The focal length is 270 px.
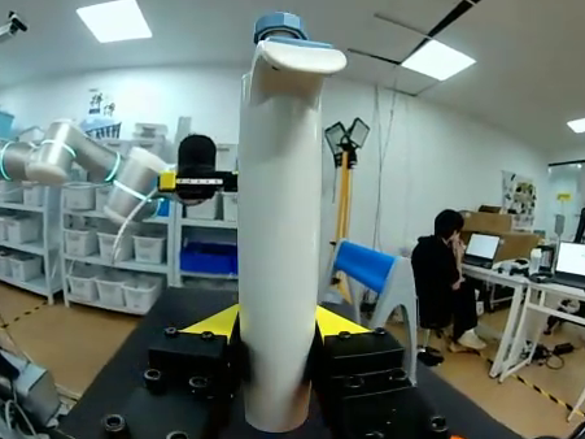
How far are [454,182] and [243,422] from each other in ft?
12.22

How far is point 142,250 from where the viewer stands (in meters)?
2.09

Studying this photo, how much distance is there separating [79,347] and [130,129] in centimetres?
218.4

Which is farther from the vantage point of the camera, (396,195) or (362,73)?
(396,195)

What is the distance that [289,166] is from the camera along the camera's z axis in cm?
7.8

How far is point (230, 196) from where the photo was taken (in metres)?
2.17

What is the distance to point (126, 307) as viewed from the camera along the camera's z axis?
1999 millimetres

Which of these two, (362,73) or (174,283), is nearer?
(174,283)

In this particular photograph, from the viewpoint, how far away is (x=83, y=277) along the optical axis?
1.99m

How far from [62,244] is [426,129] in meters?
4.26

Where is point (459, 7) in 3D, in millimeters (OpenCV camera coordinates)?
(1252, -1507, 1247)

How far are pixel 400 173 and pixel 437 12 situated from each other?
6.263 ft

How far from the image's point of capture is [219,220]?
221.4cm

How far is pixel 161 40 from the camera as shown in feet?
6.63

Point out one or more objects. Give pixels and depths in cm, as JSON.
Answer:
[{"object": "pipette", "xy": [284, 231], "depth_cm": 8.0}]

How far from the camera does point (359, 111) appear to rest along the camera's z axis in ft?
9.49

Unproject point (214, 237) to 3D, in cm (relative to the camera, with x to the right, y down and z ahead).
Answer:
(-77.8, 17.8, 266.8)

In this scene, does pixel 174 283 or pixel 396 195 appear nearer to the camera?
pixel 174 283
